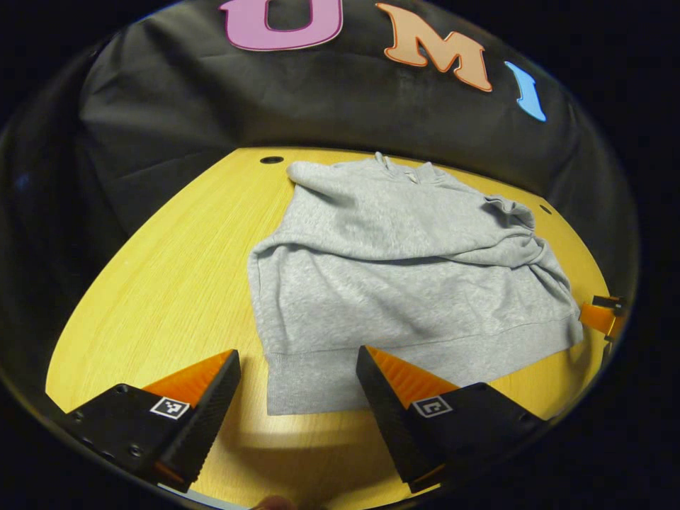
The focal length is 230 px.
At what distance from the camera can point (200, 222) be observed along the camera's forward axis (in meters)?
0.250

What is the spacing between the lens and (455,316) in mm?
171

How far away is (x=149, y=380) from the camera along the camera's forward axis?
0.097 metres

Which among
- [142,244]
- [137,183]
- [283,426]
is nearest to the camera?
[283,426]

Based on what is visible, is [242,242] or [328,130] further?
[328,130]

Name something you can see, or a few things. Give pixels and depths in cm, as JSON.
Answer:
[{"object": "grey hoodie", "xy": [405, 284], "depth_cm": 20.0}]

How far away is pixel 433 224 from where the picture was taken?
0.873ft

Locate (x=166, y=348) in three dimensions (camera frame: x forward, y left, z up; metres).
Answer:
(0.123, 0.131, -0.085)

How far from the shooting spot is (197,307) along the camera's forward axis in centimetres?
16.0

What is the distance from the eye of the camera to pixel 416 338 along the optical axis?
0.515ft

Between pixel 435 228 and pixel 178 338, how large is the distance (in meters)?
0.294

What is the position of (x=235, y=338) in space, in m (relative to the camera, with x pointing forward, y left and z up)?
(0.146, 0.076, -0.073)

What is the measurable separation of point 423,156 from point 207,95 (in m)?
0.592

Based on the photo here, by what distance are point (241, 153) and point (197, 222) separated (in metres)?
0.343

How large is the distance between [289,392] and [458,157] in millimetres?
713

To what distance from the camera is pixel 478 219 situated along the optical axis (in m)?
0.300

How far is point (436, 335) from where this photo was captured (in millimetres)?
159

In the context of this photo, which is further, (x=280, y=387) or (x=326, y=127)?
(x=326, y=127)
